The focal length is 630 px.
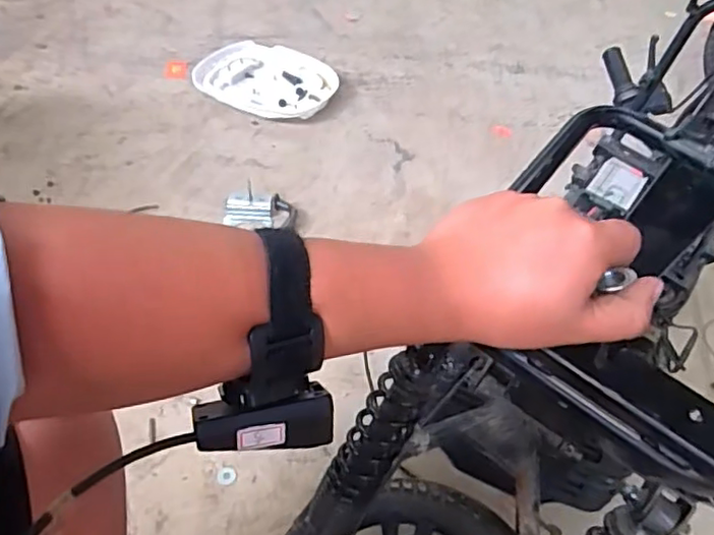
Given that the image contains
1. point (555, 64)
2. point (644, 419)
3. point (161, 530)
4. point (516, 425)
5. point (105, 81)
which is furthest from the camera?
point (555, 64)

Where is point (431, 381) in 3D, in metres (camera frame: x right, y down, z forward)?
(0.058, 0.088, 0.490)

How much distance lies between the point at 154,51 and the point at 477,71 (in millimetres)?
882

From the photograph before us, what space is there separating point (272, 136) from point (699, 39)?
118.8cm

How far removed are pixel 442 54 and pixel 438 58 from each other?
1.8cm

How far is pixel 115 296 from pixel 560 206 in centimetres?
22.6

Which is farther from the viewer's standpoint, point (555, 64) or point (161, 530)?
point (555, 64)

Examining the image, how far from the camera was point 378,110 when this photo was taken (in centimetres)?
159.7

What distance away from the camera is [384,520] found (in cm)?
77.3

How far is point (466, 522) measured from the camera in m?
0.718

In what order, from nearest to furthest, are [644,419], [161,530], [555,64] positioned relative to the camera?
[644,419]
[161,530]
[555,64]

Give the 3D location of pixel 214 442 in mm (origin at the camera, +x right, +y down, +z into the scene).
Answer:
(-70, 86, 311)

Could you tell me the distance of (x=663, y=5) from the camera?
1910 mm

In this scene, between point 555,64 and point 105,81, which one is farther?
point 555,64

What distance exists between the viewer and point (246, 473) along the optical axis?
98.5cm

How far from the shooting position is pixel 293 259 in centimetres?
29.9

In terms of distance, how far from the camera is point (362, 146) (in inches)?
58.95

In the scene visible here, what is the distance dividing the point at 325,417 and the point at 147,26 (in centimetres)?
175.3

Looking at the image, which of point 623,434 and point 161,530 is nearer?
point 623,434

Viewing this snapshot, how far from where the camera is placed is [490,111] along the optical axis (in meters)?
1.644

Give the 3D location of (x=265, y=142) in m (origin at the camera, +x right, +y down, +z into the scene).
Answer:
(-0.215, -0.294, 1.494)

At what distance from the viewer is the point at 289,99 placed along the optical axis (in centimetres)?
161.7

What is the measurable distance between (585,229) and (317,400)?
0.166 meters
